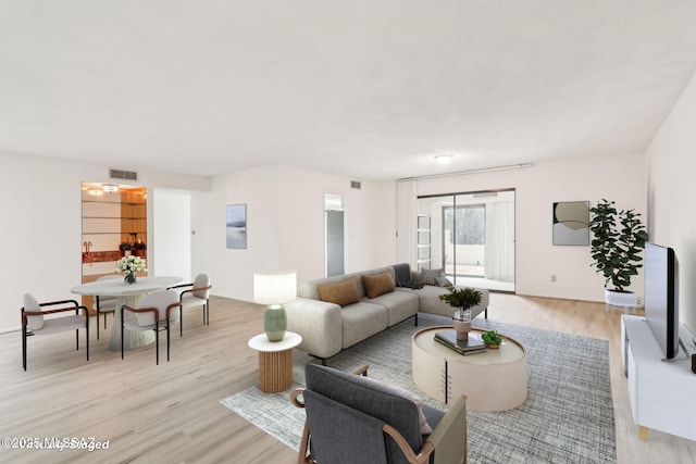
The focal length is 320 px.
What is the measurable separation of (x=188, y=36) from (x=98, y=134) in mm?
2833

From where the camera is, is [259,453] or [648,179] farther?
[648,179]

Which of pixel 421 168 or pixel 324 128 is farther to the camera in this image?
pixel 421 168

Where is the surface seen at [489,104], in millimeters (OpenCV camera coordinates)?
(1420, -1273, 3227)

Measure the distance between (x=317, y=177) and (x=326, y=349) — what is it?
428 cm

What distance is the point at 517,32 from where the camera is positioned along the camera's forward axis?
2.02 meters

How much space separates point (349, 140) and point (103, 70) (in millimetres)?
2789

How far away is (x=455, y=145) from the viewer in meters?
4.77

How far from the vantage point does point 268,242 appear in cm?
595

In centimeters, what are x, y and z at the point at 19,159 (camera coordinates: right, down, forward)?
(-490, -109, 480)

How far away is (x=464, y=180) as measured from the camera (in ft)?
23.2

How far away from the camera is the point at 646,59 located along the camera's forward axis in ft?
7.78

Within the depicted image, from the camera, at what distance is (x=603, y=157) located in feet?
18.4

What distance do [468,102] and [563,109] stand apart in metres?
1.08

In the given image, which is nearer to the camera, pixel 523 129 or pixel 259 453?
pixel 259 453

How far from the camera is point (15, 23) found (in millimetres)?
1870

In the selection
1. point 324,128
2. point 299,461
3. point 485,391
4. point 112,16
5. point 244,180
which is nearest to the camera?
point 299,461

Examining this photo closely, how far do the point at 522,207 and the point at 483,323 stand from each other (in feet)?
9.63

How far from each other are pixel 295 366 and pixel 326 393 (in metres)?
1.99

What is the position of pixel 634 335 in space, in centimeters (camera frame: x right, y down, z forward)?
(229, 83, 258)

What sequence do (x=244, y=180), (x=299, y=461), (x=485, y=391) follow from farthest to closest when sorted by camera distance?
(x=244, y=180) > (x=485, y=391) > (x=299, y=461)

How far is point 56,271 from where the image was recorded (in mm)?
5113

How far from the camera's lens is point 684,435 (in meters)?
1.94
